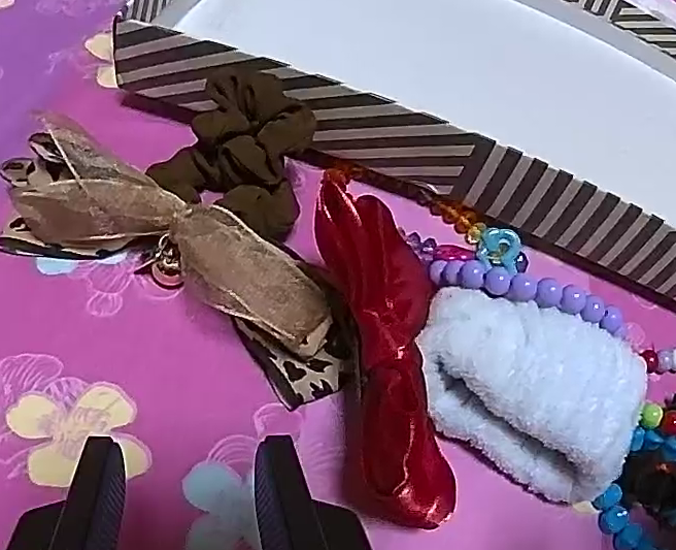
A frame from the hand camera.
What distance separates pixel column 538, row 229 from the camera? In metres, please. Its depth is about 0.253 metres.
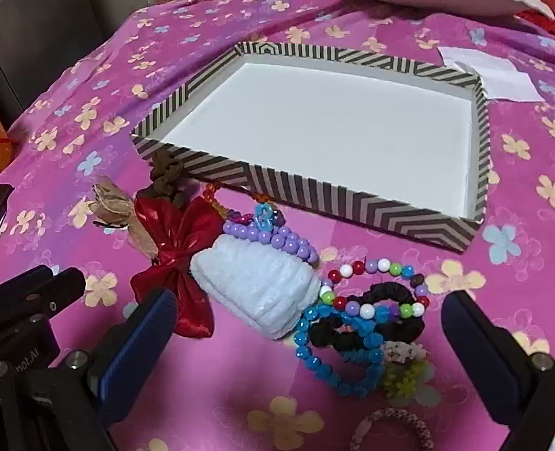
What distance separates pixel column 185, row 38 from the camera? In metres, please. Its depth is about 0.557 metres.
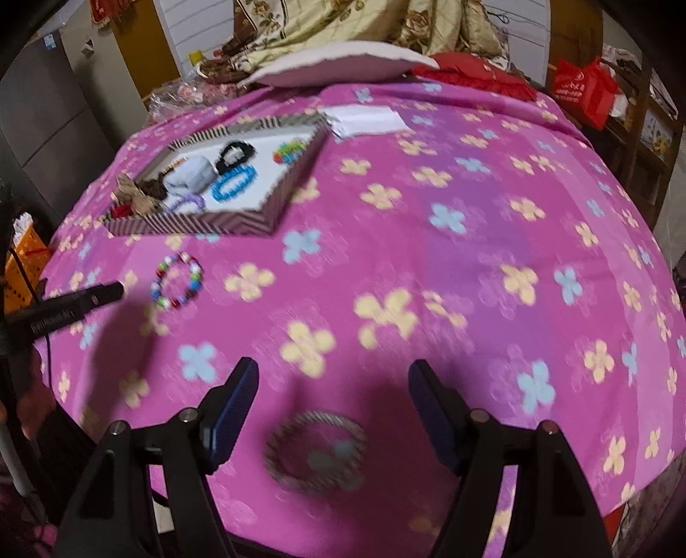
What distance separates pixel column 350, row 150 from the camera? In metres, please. Its depth is about 0.309 metres.
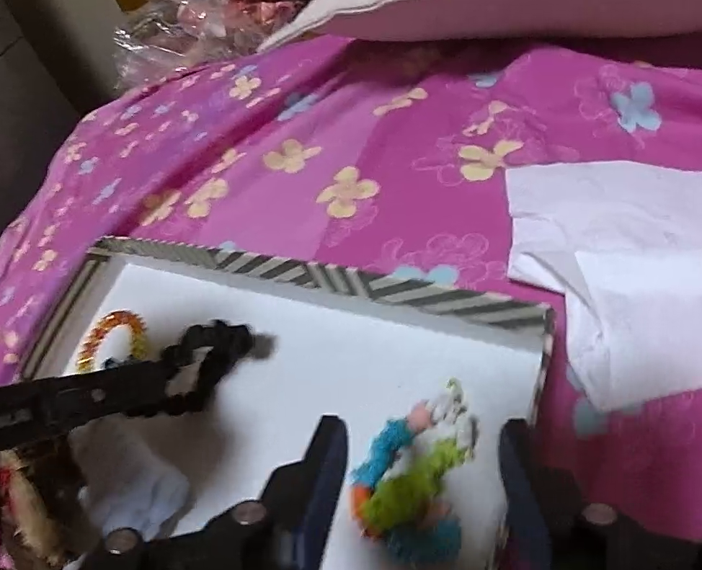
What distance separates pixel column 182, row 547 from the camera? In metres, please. Its depth is about 0.069 metres.
